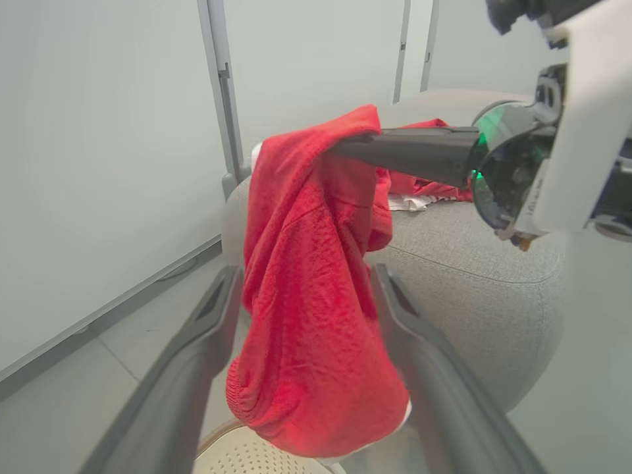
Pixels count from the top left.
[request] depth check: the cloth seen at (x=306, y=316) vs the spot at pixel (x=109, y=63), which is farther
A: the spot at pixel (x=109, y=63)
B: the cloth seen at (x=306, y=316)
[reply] A
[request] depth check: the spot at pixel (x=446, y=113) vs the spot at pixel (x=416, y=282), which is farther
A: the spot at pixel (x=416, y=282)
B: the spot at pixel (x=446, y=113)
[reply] B
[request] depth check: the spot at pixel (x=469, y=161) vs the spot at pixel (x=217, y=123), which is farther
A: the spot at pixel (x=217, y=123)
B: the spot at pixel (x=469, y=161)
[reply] A
